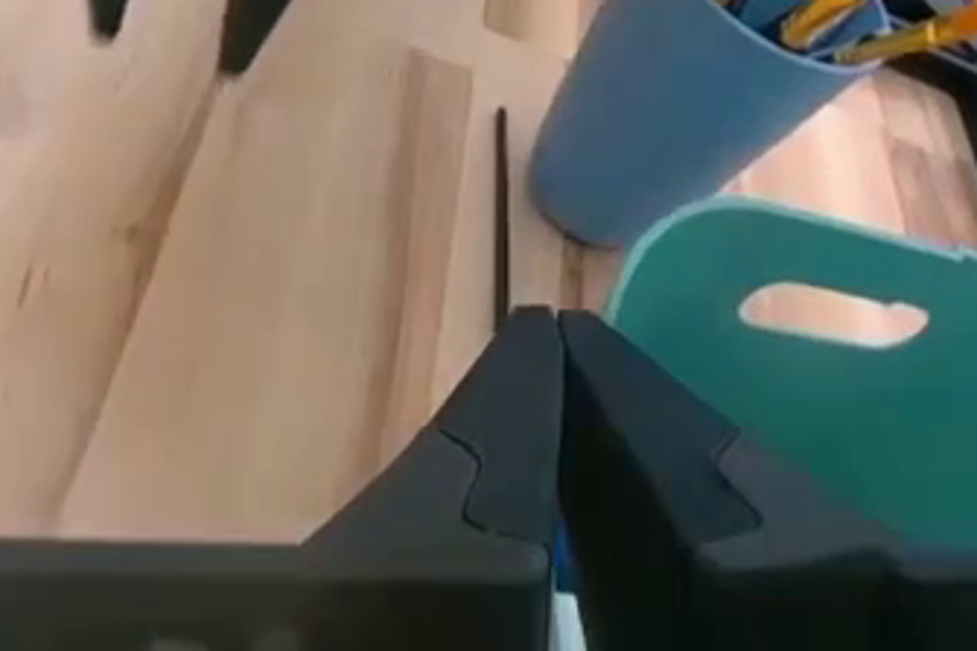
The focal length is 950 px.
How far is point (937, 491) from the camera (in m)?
0.30
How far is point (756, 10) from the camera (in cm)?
33.2
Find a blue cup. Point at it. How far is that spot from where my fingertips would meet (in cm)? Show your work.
Where the fingertips would meet: at (568, 372), depth: about 10.9 cm
Blue cup: at (689, 91), depth: about 29.3 cm
Forward = object depth - fingertip depth = 29.3 - 10.9 = 18.4 cm
Right of the fingertips: about 5.6 cm
Down from the fingertips: about -5.6 cm
Total distance = sqrt(forward^2 + right^2 + down^2) = sqrt(18.4^2 + 5.6^2 + (-5.6)^2) = 20.0 cm
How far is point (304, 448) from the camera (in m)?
0.27
